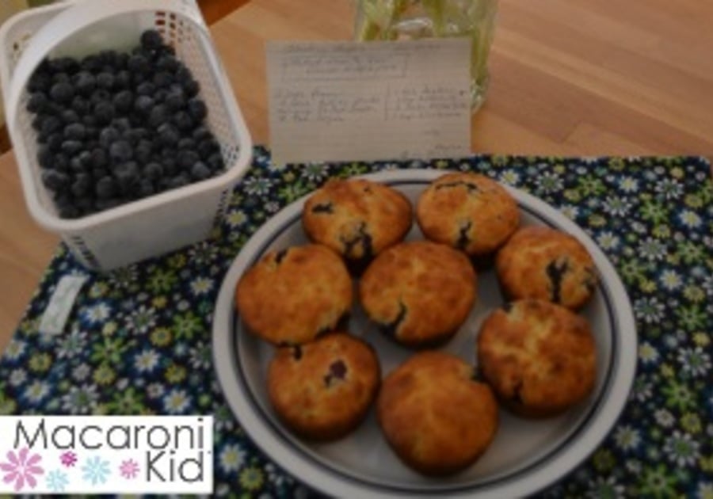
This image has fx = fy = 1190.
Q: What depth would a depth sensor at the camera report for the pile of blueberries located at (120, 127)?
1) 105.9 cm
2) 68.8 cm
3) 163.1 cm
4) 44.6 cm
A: 2
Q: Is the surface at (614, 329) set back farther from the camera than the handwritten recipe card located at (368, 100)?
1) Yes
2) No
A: 2
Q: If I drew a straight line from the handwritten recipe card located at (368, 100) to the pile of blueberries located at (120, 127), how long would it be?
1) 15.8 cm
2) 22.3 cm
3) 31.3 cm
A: 1
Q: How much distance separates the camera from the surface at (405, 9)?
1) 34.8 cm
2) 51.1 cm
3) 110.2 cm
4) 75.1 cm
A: 4
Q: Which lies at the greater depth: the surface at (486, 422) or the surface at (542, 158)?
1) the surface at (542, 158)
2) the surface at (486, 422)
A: 1
